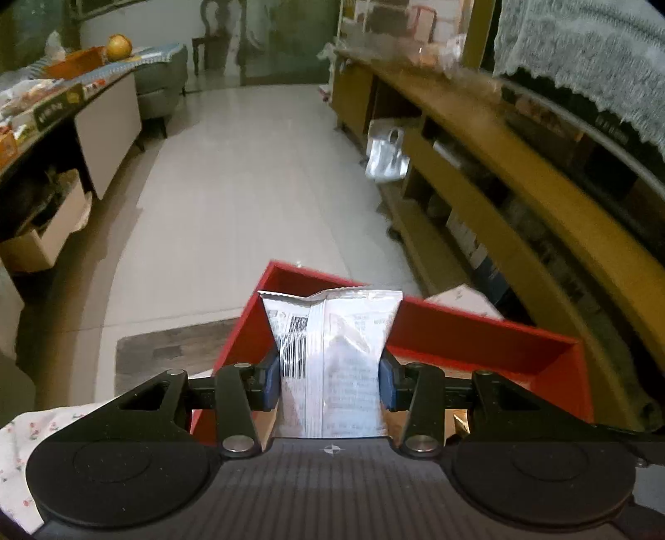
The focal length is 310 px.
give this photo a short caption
gripper holding a packet indoors
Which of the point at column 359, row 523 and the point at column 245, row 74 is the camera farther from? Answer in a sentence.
Of the two, the point at column 359, row 523 and the point at column 245, row 74, the farther is the point at column 245, row 74.
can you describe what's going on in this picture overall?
a black two-jaw gripper is holding a small silvery packet with a barcode over an open container. behind it is a room with a pale, shiny floor, a long wooden cabinet on the right and a cluttered low table on the left.
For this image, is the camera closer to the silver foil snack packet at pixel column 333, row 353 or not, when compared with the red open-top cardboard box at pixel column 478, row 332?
yes
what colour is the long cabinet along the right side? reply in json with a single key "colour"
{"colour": "brown"}
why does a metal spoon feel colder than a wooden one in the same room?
metal conducts heat away from your hand faster than wood does.
